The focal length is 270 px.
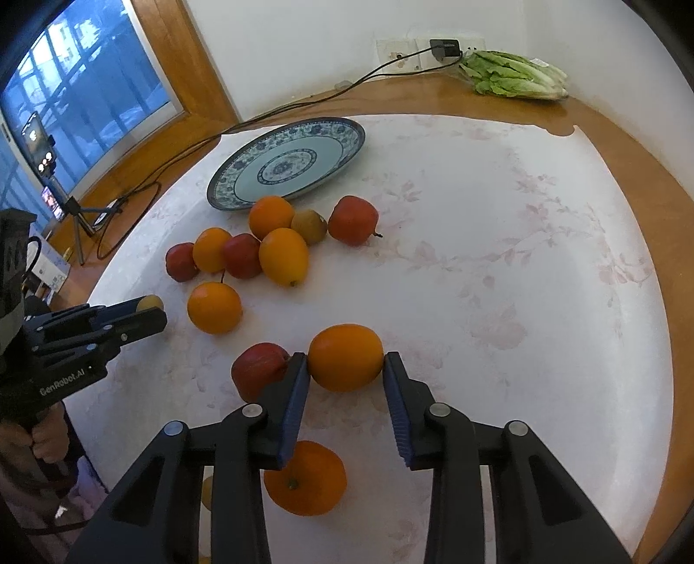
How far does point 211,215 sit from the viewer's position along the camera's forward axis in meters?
0.249

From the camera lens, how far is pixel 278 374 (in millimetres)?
116

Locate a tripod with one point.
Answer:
(71,206)

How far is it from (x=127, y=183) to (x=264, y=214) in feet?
2.086

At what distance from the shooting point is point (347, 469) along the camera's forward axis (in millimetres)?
106

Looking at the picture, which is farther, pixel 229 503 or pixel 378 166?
pixel 378 166

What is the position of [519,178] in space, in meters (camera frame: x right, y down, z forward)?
(0.145, -0.096, 0.177)

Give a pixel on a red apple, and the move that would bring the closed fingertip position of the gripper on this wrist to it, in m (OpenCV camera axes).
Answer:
(256, 369), offset (-0.042, -0.001, -0.015)

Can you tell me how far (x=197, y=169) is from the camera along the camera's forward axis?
346 mm

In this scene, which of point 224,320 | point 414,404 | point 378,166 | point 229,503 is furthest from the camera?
point 378,166

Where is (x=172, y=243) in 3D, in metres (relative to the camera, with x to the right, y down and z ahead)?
(-0.188, -0.052, 0.244)

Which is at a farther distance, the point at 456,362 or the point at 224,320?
the point at 224,320

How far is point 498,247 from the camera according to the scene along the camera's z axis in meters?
0.149

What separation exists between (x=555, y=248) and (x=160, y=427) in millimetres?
292

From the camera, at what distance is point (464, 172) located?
195mm

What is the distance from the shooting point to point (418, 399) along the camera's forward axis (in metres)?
0.084

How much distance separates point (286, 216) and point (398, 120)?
0.217 meters

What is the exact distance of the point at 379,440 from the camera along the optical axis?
111 millimetres

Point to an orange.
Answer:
(346, 358)
